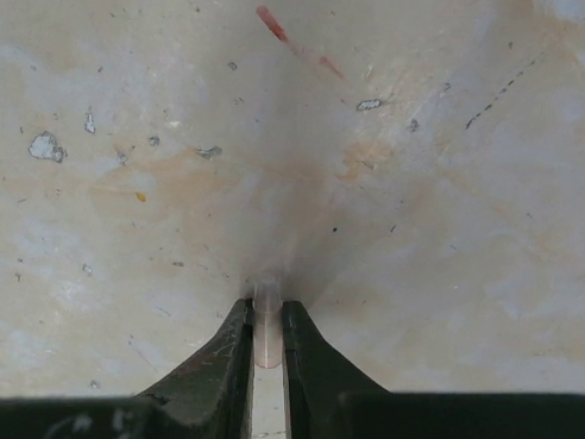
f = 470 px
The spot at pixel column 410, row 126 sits 0.121 meters from the camera.
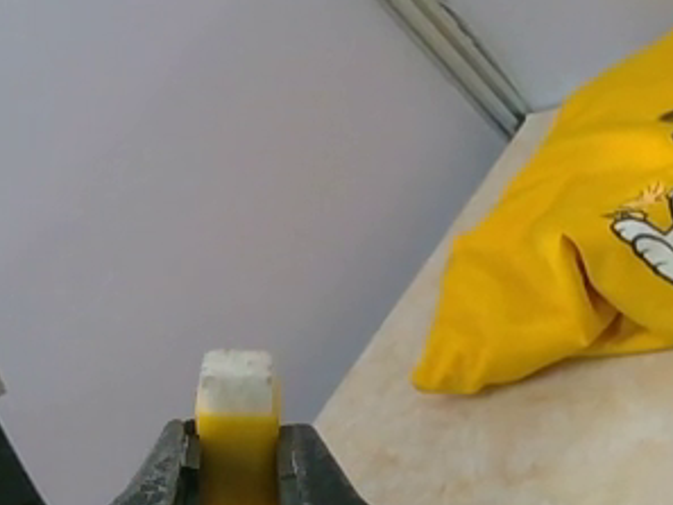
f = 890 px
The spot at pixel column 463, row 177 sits 0.916 meters from the camera.
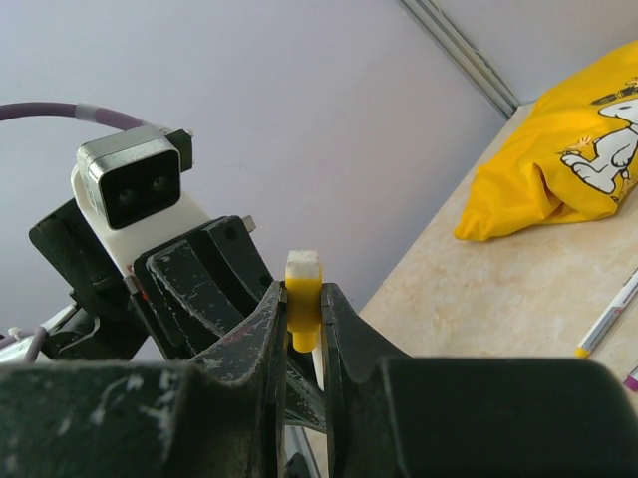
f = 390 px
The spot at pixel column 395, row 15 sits 0.746 meters from the camera.
